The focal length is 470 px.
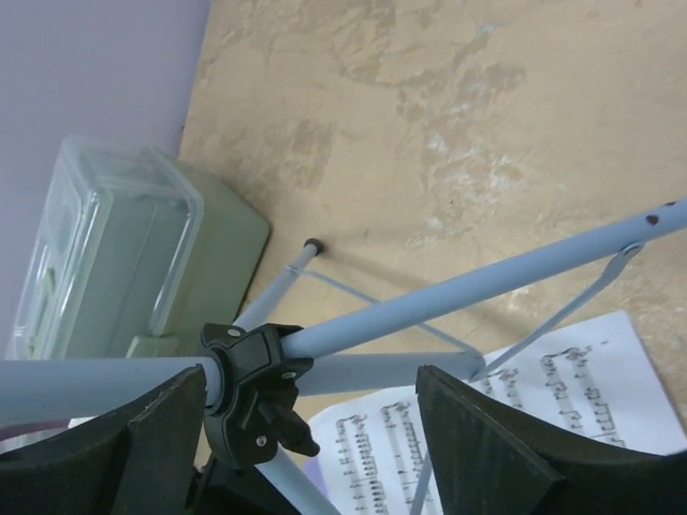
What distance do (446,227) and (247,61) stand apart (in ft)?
1.441

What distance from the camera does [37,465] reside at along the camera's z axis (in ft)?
0.192

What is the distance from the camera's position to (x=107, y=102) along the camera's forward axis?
0.735 metres

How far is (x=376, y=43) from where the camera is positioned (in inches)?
19.48

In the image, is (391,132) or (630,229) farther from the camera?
(391,132)

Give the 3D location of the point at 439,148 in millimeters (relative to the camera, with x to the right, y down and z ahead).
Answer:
(85, -97, 421)

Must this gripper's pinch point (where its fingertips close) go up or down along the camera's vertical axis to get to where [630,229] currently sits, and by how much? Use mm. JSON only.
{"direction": "up", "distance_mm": 49}

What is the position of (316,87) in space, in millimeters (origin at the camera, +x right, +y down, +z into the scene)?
(-33, -203, 556)

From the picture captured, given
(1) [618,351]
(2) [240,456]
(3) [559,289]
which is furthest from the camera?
(3) [559,289]

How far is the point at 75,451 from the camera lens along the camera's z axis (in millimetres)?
71

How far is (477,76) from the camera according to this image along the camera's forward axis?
1.325 feet

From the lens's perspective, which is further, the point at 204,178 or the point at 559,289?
the point at 204,178

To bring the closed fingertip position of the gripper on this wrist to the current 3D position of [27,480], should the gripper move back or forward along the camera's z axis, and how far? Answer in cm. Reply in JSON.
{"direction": "back", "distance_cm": 9.3}

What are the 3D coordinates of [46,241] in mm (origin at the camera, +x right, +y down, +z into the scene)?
(-348, -18, 525)

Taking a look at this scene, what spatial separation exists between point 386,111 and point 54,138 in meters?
0.537

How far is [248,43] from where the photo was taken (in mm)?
679

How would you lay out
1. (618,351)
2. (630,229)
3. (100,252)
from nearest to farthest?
(630,229)
(618,351)
(100,252)

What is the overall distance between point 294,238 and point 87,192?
22.4 centimetres

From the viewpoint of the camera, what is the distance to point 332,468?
0.450 m

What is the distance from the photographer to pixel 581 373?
0.314m

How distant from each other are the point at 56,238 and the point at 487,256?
1.467 ft

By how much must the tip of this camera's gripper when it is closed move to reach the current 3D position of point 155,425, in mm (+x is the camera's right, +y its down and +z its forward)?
(-29, -3, -51)

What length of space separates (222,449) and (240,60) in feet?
2.101

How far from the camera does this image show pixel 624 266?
30.9 cm

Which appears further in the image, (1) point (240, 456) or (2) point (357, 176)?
(2) point (357, 176)

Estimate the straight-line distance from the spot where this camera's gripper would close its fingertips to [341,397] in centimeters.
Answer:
33.3

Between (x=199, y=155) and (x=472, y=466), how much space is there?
0.730 metres
